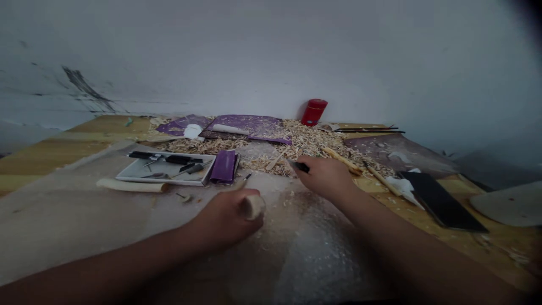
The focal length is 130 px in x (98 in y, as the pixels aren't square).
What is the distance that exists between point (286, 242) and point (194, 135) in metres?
0.422

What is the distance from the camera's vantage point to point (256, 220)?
0.141 m

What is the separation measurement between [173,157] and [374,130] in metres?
0.723

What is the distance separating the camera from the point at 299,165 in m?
0.209

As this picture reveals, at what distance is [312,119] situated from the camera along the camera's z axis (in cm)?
51.8

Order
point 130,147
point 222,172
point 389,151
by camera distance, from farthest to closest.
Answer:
point 389,151 > point 130,147 > point 222,172

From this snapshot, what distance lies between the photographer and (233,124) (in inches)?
19.24

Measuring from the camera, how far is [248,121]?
0.515 m

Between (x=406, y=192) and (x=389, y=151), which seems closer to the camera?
(x=406, y=192)

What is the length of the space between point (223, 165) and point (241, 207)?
0.563ft

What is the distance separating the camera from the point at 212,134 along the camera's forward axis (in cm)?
41.1

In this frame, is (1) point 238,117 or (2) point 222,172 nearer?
(2) point 222,172

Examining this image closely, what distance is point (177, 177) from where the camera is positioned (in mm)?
301

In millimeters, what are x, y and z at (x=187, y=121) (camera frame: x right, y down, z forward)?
(-297, -151, 500)

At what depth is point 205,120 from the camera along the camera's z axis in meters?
0.526

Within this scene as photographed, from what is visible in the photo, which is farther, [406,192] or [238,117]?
[238,117]

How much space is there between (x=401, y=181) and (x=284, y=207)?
29.4 cm

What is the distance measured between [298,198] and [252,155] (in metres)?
0.187

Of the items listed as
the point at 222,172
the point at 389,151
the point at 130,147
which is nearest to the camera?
the point at 222,172

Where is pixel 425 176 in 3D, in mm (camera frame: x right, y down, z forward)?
(420, 88, 350)

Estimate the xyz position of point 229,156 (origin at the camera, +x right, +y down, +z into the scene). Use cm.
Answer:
(-9.2, 1.6, 33.3)

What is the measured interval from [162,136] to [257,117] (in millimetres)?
348

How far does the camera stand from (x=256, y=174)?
32.3 centimetres
